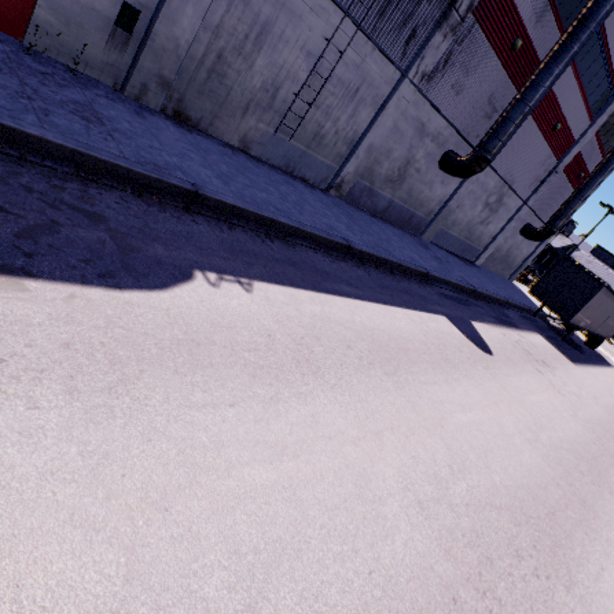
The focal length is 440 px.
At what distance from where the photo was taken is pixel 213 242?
7737mm

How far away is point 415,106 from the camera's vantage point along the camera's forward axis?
16491mm

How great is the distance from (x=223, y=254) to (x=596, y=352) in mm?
35735

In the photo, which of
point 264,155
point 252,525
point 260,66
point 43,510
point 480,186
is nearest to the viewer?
point 43,510

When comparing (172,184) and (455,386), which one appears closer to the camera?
(172,184)

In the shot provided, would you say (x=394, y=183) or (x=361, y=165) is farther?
(x=394, y=183)

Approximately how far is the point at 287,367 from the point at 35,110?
5.68m

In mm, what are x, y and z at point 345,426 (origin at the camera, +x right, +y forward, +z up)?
(507, 5568, -1510)

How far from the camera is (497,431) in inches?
328

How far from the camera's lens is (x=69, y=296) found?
465cm

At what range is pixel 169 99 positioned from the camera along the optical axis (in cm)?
1174

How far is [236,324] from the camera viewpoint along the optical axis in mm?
6028

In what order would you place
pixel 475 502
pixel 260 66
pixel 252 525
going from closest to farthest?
pixel 252 525 < pixel 475 502 < pixel 260 66

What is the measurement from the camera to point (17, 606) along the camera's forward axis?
2513 millimetres

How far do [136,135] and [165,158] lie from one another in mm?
789

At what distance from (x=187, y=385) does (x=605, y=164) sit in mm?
31466

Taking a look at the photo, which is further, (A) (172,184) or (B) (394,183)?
(B) (394,183)

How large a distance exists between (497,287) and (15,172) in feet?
81.8

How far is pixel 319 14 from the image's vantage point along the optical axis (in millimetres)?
12185

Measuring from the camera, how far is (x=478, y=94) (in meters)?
17.9

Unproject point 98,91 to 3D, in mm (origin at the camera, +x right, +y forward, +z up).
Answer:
(-4526, 9908, 4727)

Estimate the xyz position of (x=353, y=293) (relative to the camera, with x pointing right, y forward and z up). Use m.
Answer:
(1.10, 9.95, 0.31)

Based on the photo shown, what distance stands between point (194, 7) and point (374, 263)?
784 cm
